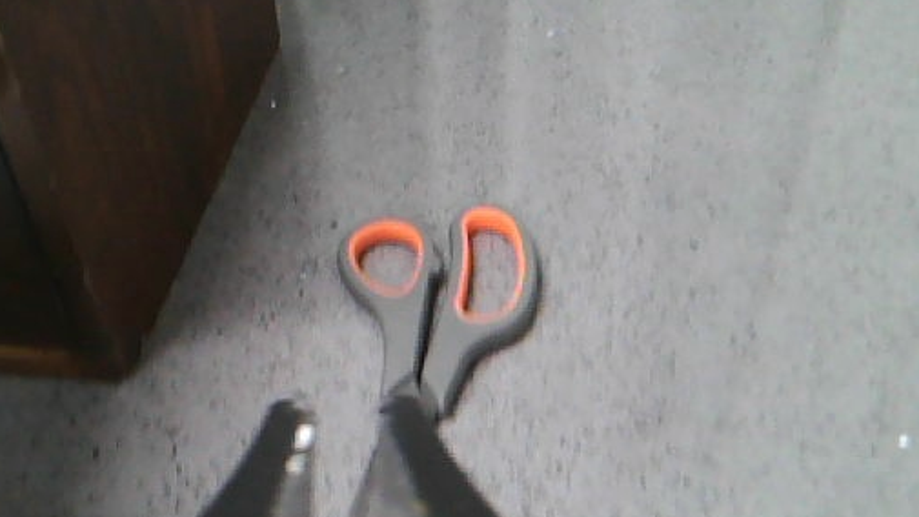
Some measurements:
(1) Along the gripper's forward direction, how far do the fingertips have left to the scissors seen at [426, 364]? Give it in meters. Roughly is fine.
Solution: Approximately 0.18 m.
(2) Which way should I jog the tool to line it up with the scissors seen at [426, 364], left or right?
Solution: Right.
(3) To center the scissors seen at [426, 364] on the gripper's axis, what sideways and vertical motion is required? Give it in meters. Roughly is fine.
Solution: 0.03 m to the right / 0.09 m down.
